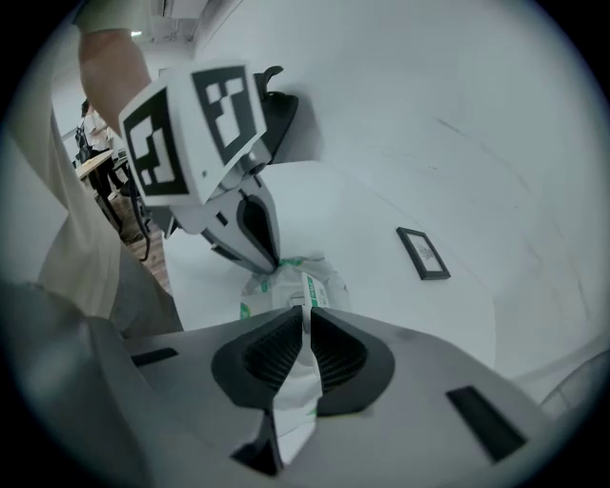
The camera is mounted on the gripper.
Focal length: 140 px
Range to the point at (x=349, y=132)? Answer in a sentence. From the lens, the point at (x=349, y=132) is about 462 mm away.
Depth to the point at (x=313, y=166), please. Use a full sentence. The distance from the camera to the point at (x=313, y=166) comes out to 557 mm.
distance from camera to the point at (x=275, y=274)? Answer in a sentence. In camera coordinates, the point at (x=275, y=274) has a depth of 171 mm.
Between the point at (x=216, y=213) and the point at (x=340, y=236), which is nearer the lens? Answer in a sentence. Weighing the point at (x=340, y=236) against the point at (x=216, y=213) for camera distance, the nearer is the point at (x=216, y=213).
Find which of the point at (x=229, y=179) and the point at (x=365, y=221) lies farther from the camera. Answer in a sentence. From the camera's viewpoint, the farther of the point at (x=229, y=179) and the point at (x=365, y=221) is the point at (x=365, y=221).
